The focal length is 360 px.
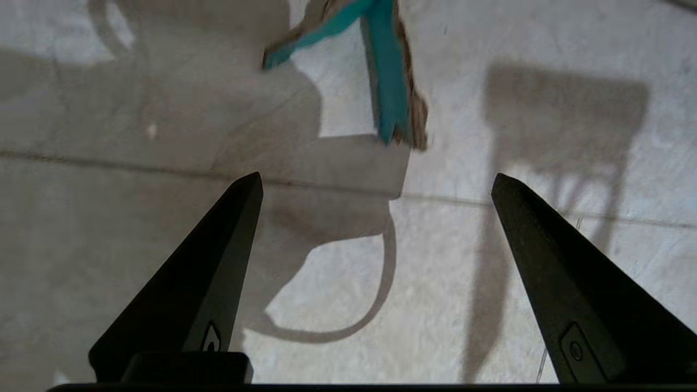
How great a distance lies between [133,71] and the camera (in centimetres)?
15.0

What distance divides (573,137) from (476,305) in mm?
139

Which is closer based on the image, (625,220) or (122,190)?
(122,190)

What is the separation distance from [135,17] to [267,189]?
0.091m

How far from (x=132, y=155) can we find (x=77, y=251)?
48mm

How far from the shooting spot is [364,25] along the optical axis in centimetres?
18.2

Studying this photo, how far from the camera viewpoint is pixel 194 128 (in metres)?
0.162

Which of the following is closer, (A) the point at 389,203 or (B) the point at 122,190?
(B) the point at 122,190

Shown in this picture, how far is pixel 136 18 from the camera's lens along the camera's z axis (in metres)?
0.147

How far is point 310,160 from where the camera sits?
0.607ft

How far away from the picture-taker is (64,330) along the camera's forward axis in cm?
15.9

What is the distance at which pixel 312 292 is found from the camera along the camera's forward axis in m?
0.199

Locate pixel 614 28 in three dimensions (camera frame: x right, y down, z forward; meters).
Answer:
(0.188, -0.121, 0.246)

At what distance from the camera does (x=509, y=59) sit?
21.9cm

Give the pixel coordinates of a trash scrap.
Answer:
(389,82)

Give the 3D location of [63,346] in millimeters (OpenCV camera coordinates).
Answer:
(-128, 66, 160)

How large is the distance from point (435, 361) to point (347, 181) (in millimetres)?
145

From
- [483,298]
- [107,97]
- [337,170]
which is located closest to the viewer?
[107,97]
